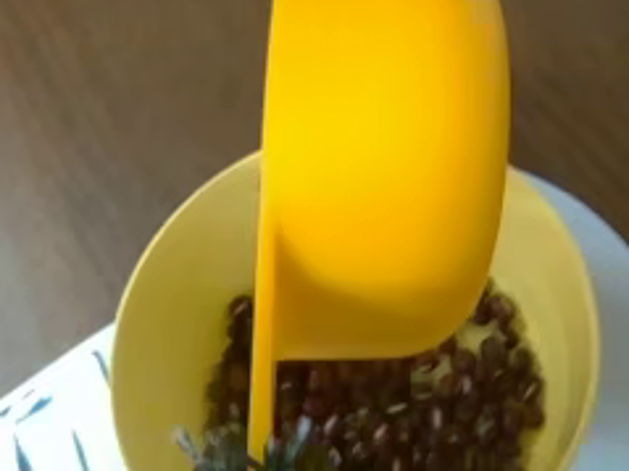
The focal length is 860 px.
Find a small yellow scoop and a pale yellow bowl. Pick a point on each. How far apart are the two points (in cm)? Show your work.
Small yellow scoop: pixel (385, 122), depth: about 9.9 cm
Pale yellow bowl: pixel (193, 269), depth: about 24.2 cm
Offset in the image plane: about 5.1 cm
Depth offset = 24.2 - 9.9 = 14.3 cm
Straight-line distance = sqrt(offset in the image plane^2 + depth offset^2) = sqrt(5.1^2 + 14.3^2) = 15.2 cm
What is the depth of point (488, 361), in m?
0.229
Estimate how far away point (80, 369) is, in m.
0.295
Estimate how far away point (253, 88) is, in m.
0.375
